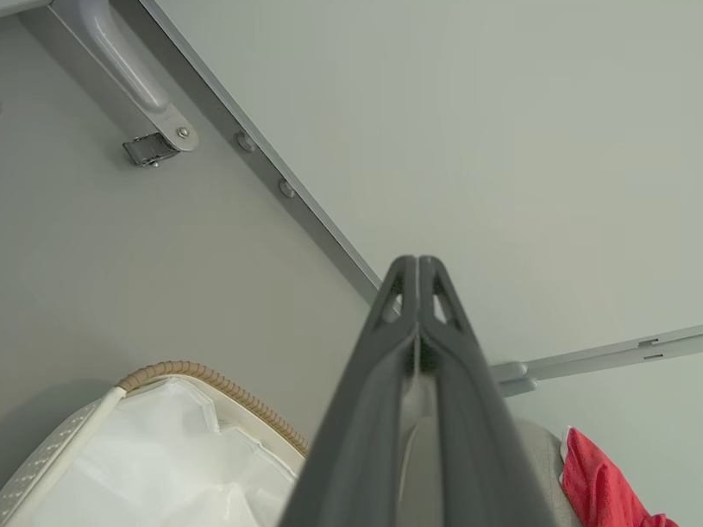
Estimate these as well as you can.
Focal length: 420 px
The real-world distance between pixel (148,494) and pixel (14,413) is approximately 14.4 cm.
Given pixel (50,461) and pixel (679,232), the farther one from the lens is pixel (679,232).
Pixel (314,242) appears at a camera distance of 83.4 cm.
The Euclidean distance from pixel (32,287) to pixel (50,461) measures 23.0 cm.
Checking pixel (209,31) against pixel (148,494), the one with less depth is pixel (148,494).
